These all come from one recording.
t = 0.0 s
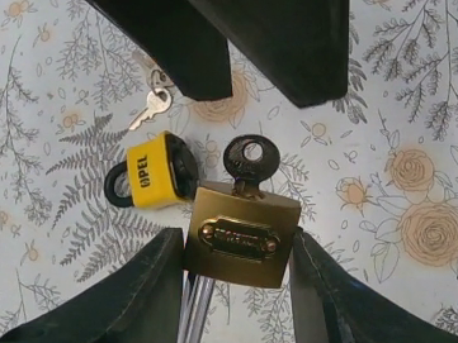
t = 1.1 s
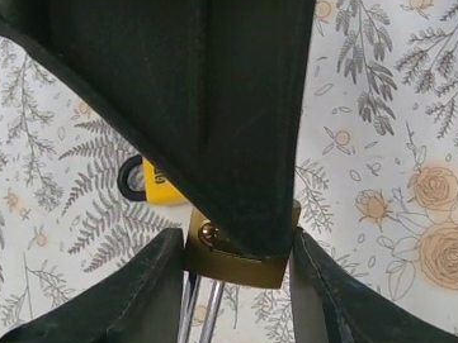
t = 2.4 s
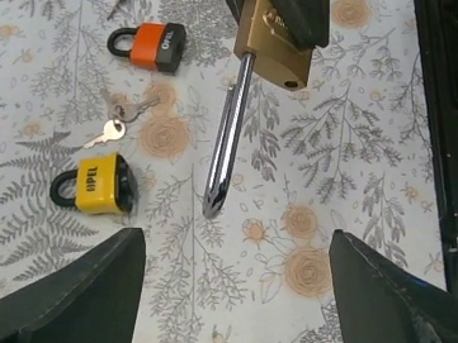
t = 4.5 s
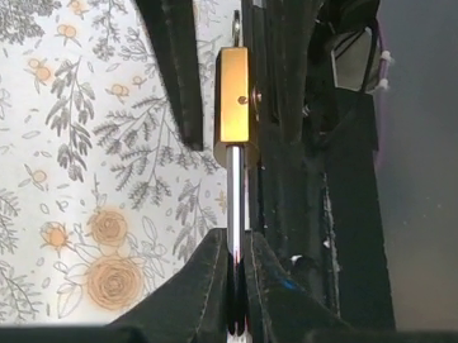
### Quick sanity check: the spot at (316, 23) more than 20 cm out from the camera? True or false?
True.

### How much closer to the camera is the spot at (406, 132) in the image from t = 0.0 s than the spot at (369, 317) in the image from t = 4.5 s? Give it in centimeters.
10.5 cm.

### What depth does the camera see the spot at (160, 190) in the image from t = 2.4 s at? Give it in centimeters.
Approximately 42.5 cm.

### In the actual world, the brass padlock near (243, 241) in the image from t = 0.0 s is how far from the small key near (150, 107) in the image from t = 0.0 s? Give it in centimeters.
Approximately 24.9 cm.

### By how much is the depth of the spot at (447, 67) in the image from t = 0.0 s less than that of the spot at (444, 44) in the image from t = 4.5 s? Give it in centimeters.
27.1 cm.

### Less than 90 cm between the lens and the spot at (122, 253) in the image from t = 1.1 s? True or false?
True.

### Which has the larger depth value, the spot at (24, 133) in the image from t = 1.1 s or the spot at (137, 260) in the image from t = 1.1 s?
The spot at (24, 133) in the image from t = 1.1 s.

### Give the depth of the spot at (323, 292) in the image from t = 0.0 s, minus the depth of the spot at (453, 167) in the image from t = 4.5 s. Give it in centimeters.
-42.3 cm.

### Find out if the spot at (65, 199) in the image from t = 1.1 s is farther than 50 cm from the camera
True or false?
False.

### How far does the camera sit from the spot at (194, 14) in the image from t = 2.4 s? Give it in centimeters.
Approximately 49.3 cm.

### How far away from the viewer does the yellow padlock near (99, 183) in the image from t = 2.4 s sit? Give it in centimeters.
Approximately 39.9 cm.

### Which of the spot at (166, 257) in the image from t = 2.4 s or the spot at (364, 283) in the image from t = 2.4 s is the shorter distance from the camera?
The spot at (364, 283) in the image from t = 2.4 s.

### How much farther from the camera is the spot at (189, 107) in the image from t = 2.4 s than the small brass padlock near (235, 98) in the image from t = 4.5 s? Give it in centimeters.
32.7 cm.

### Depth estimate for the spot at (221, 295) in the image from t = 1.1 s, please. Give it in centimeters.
Approximately 32.3 cm.

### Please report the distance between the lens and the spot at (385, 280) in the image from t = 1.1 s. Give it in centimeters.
Approximately 30.0 cm.

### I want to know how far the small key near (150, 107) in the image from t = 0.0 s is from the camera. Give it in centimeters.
Approximately 37.0 cm.

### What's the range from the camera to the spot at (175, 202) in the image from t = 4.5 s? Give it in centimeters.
Approximately 40.2 cm.

